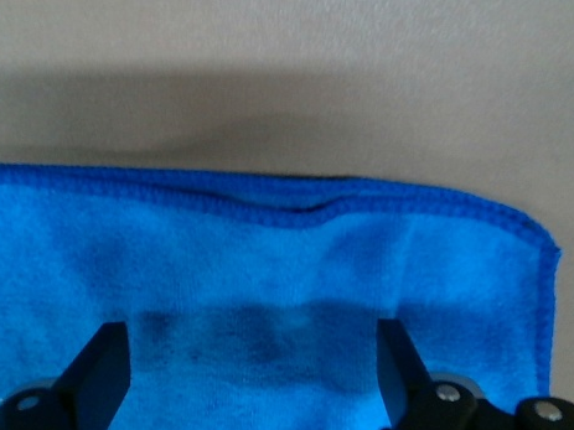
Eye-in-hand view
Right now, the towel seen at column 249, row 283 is 24 mm from the gripper tips.
